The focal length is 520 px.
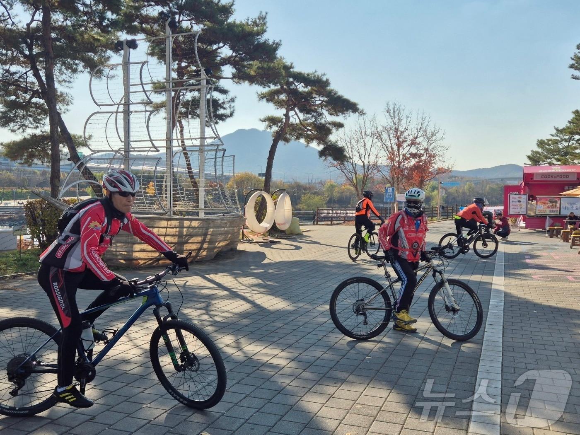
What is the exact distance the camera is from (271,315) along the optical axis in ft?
23.1

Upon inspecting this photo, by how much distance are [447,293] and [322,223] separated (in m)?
32.4

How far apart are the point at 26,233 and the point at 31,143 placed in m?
6.39

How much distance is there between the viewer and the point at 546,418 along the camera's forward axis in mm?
3711

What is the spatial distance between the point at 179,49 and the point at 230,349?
14.9 m

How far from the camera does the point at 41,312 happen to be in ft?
23.0

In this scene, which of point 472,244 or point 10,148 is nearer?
point 472,244

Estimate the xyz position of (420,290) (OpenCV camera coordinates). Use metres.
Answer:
(2.27, 1.27, 9.10)

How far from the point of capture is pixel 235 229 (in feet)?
46.6

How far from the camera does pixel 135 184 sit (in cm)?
365

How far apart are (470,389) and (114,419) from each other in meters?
2.77

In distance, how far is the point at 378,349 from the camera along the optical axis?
5.49 metres

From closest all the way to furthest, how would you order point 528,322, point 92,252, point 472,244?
point 92,252
point 528,322
point 472,244

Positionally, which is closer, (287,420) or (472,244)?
(287,420)

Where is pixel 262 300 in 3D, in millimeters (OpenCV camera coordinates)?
(-428, 1284, 8117)

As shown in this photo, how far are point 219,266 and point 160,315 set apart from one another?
27.2 feet

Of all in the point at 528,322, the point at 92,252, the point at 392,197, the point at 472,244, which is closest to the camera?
the point at 92,252

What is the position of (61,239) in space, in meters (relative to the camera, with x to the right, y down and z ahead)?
(-1.51, 0.15, 3.47)

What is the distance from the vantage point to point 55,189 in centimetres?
1638

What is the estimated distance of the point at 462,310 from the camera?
19.1 ft

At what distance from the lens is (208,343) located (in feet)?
11.5

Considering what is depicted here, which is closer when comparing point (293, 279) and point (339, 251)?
point (293, 279)

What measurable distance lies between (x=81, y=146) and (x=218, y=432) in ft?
62.4
